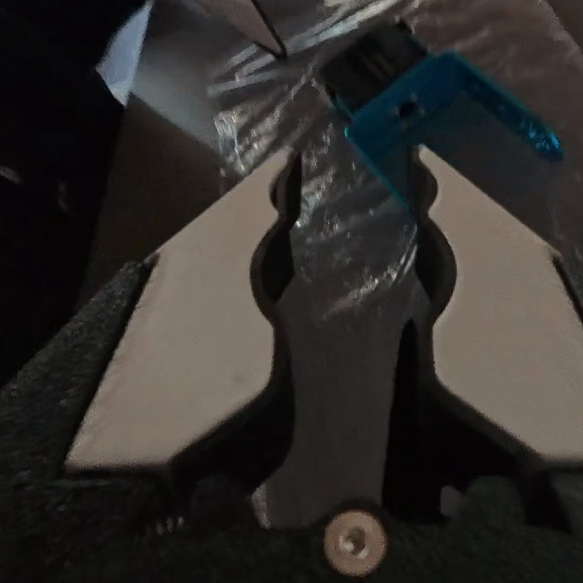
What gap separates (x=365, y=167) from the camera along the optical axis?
0.747 ft

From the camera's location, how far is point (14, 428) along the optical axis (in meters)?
0.075

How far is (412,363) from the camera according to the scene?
191mm

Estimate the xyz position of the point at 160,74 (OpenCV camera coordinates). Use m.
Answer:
(-0.078, -0.138, 0.327)

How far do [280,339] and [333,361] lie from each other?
0.128 metres

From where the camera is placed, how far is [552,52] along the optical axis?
19.8cm

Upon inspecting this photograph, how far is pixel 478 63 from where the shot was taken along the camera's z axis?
21.4cm

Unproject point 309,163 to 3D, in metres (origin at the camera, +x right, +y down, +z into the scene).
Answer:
(0.011, -0.062, 0.244)

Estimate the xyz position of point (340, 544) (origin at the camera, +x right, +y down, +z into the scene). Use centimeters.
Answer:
(0.6, 2.4, 5.7)

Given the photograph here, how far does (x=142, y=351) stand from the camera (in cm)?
8.3

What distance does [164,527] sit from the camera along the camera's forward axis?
0.071 metres

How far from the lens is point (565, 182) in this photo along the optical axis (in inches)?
7.11

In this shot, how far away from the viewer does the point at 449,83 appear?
0.206 meters
